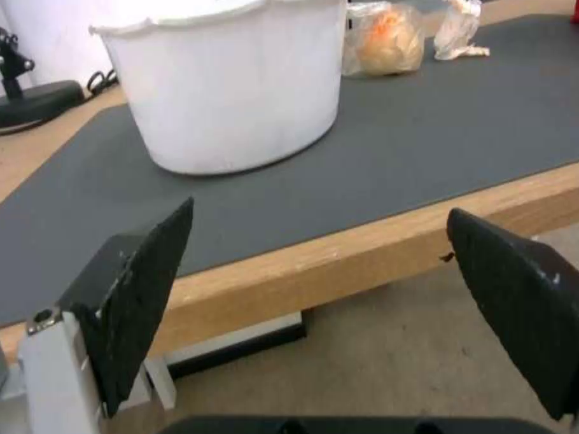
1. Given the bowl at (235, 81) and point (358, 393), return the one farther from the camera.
Point (358, 393)
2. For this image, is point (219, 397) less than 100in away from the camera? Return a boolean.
True
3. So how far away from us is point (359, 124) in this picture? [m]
0.28m
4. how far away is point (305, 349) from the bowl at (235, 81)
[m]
0.98m
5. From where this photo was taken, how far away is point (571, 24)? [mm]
453mm
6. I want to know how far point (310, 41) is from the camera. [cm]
21cm
